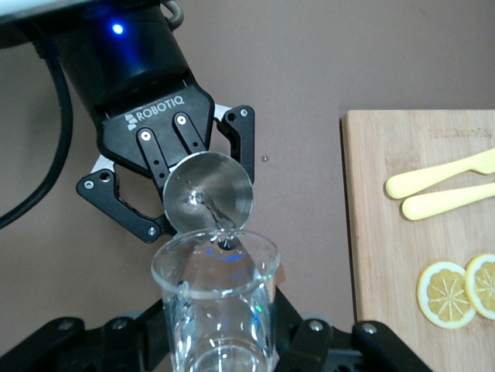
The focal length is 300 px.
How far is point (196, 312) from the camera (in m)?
0.118
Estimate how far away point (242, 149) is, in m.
0.193
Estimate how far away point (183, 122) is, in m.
0.179
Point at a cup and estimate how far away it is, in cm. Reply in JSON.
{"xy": [213, 275], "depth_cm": 14.2}
